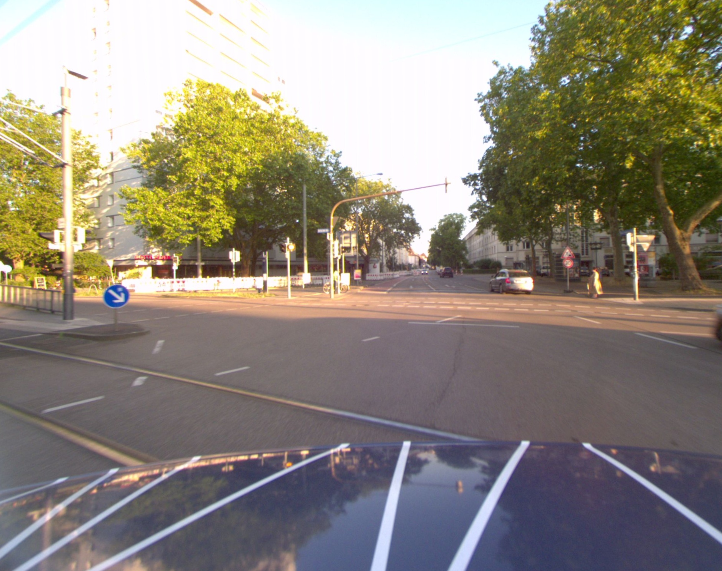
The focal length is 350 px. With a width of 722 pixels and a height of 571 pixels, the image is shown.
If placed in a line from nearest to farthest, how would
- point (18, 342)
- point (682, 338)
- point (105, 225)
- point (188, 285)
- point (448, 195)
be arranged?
point (682, 338) → point (18, 342) → point (448, 195) → point (188, 285) → point (105, 225)

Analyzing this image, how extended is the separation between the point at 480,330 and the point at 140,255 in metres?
44.5

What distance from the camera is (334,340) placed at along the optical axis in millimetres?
8337

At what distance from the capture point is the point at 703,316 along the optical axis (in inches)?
425

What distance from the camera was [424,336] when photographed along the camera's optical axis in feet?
27.7

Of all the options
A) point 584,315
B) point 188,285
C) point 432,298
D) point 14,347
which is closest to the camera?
point 14,347

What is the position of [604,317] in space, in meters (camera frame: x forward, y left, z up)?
(10.63, -8.09, -1.07)

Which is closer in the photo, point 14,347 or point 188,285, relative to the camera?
point 14,347

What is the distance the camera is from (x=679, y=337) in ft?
23.7

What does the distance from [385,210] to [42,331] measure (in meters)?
46.2

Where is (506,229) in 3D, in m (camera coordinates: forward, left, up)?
(47.32, -21.09, 7.98)

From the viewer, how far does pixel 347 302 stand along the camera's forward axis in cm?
1890

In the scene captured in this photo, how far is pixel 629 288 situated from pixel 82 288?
167 feet

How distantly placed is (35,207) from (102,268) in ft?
47.3

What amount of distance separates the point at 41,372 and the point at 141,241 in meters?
44.4

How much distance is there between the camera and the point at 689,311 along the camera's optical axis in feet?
37.6

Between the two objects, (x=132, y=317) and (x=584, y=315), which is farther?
(x=132, y=317)

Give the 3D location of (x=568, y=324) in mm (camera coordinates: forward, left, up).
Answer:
(9448, -6055, -1125)

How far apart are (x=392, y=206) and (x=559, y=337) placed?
191 feet

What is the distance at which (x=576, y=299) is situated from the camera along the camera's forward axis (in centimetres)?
1785

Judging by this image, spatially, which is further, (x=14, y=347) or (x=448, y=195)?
(x=448, y=195)

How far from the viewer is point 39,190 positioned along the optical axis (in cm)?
4406

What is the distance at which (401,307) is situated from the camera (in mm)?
14906
